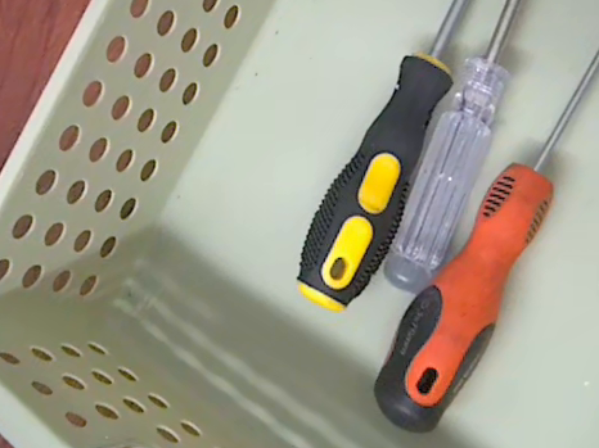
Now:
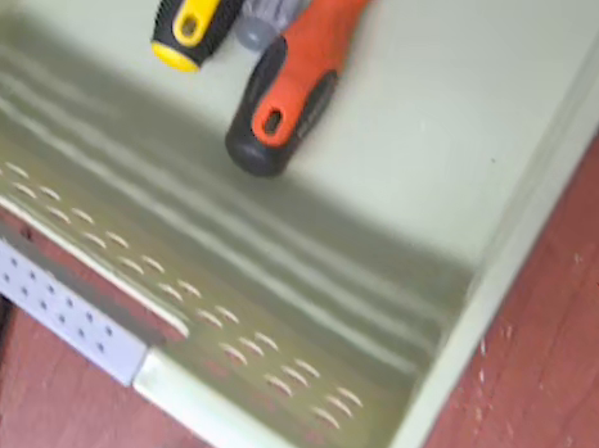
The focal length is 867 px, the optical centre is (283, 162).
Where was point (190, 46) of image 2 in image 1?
[339, 288]
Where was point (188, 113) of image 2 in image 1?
[331, 346]
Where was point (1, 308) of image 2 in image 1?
out of view
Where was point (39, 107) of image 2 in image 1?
[179, 324]
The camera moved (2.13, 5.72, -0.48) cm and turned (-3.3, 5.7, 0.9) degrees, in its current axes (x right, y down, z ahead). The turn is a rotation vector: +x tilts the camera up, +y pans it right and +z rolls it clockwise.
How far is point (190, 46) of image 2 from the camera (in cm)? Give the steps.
Same point in image 1: (339, 288)
Lens distortion: small, but non-square pixels can throw off triangulation
Depth by eye ≈ 28.7 cm
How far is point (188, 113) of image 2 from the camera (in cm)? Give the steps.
Same point in image 1: (331, 346)
Lens distortion: small, but non-square pixels can throw off triangulation
Depth by eye ≈ 30.5 cm
